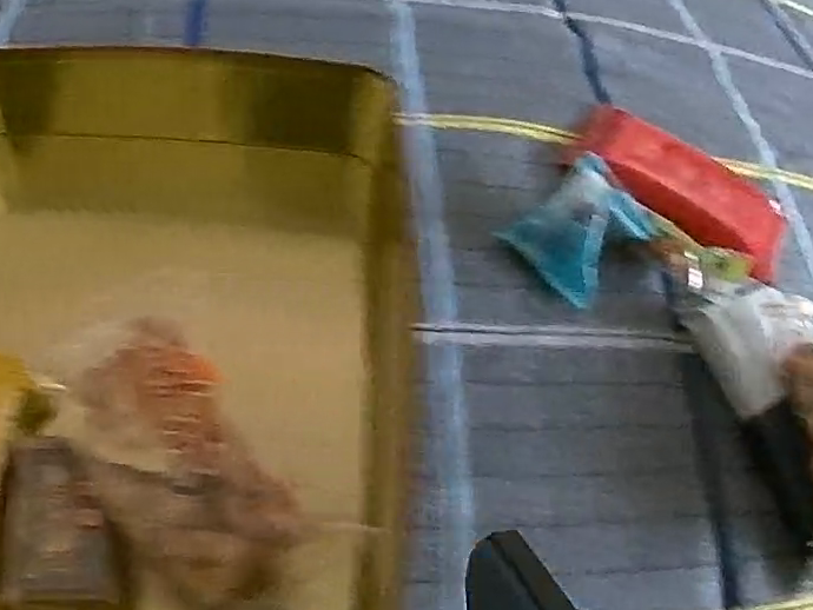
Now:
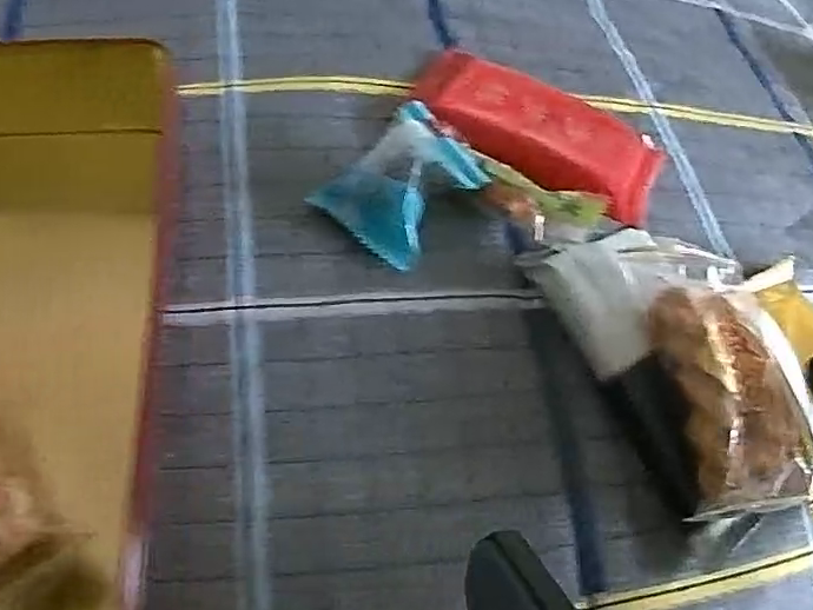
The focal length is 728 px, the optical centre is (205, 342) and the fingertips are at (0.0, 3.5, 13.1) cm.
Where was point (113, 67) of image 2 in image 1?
[339, 88]
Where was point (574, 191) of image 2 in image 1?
[722, 248]
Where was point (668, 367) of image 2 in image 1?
[798, 412]
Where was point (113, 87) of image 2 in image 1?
[327, 108]
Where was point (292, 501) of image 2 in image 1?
[491, 512]
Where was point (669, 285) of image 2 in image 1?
[803, 338]
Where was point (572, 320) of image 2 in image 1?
[718, 365]
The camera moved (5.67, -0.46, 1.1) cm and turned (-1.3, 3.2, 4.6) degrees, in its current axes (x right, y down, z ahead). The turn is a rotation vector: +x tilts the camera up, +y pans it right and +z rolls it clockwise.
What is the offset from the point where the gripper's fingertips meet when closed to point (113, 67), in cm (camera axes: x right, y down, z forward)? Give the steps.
In image 1: (339, 88)
Lens distortion: significant, but it mostly cancels in the depth
Without the rotation = (339, 88) rotated by (1.3, -3.2, -4.6) degrees = (277, 63)
Shift in x = 277 - 113 = 164 px
Pixels from centre = 277 - 205 = 72 px
Depth = (focal length × move right - pixels from centre × move ahead) / shift = (728 × 5.67 - 72 × 1.1) / 164 = (4127.76 - 79.2) / 164 = 4048.56 / 164 = 24.7 cm
Right of the camera ≈ -3.3 cm
Down from the camera ≈ -9.9 cm
Offset = (right, down, depth) - fingertips = (-3.3, -9.9, 24.7) - (0.0, 3.5, 13.1) = (-3.3, -13.4, 11.6) cm
Would closing now pinch that exact spot? no
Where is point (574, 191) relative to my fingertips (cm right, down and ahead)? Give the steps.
In image 1: (722, 248)
Lens distortion: too large to triangulate
Depth by eye ≈ 24.8 cm
Right of the camera ≈ 14.1 cm
Down from the camera ≈ -5.8 cm
Offset = (right, down, depth) - fingertips = (14.1, -5.8, 24.8) - (0.0, 3.5, 13.1) = (14.1, -9.3, 11.7) cm
Would closing now pinch that exact spot? no
